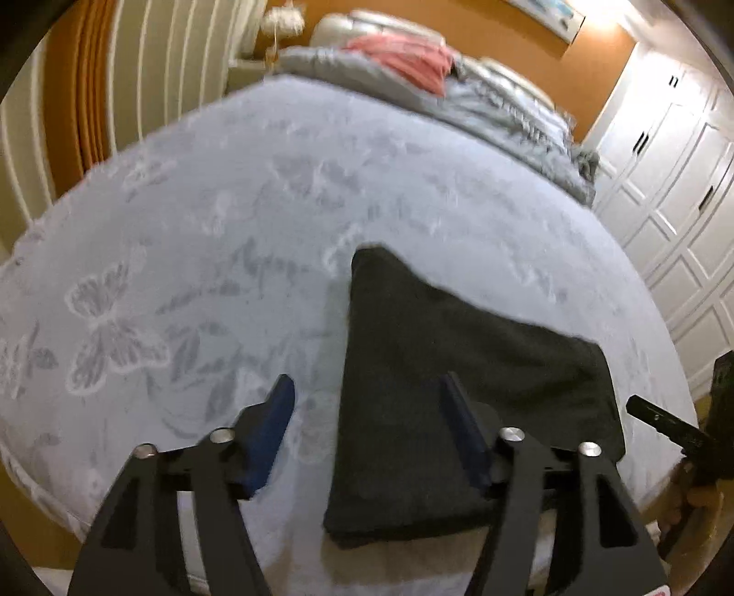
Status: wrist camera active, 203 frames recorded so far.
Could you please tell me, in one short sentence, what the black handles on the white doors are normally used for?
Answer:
They are normally used for pulling the doors open and pushing them closed.
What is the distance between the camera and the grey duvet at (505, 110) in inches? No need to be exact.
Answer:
43
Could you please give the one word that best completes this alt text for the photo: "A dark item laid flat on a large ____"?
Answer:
Bed
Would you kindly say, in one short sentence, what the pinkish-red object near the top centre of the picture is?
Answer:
It is a crumpled piece of cloth.
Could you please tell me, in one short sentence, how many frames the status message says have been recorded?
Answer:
The status message says 203 frames have been recorded.
